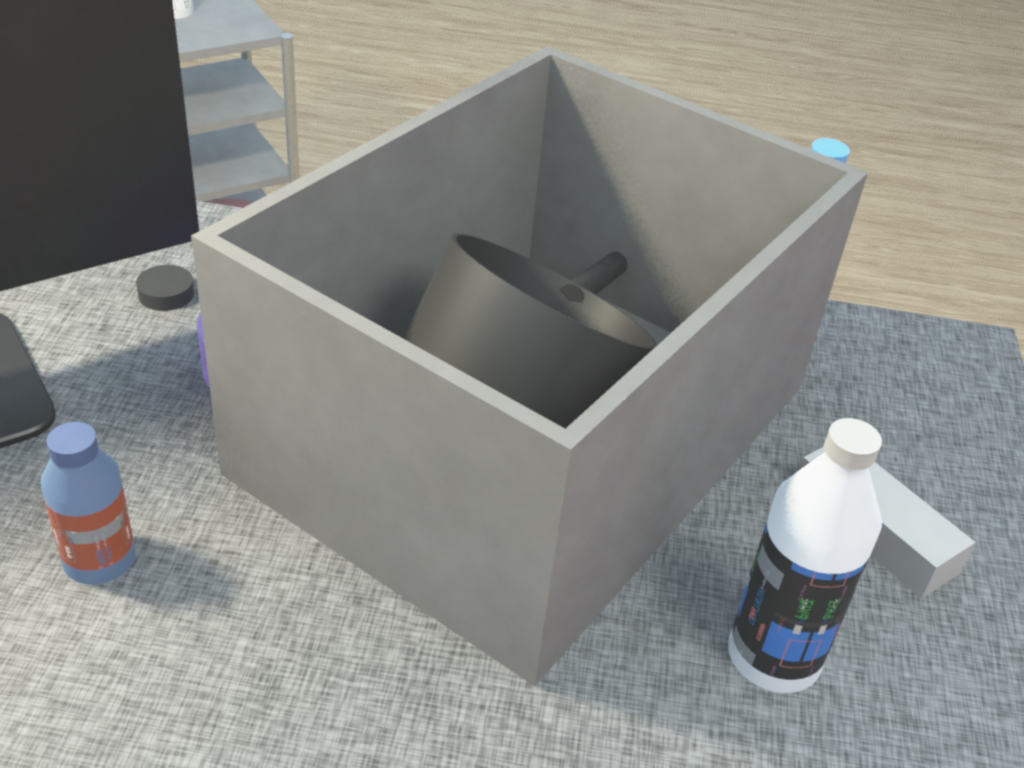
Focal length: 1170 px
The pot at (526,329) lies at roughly 78.1cm from the camera.
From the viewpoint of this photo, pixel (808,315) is 93.7cm away.
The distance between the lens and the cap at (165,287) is 104.7cm.
